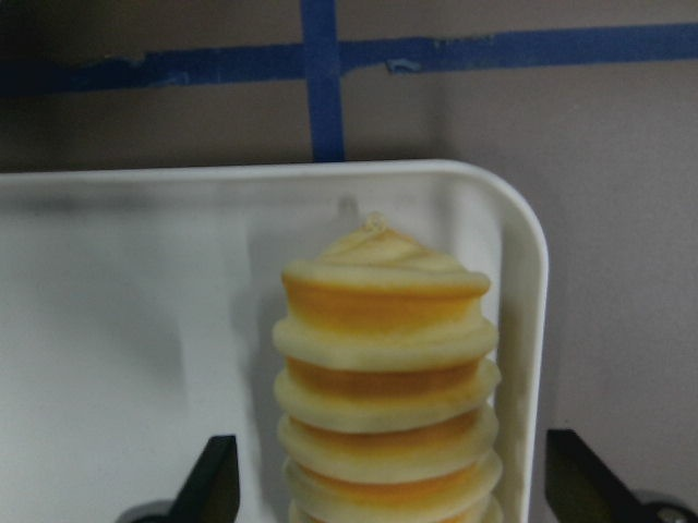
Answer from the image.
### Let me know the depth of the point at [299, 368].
About 14 centimeters

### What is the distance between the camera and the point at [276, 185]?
About 16 centimeters

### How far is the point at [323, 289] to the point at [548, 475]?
About 8 centimeters

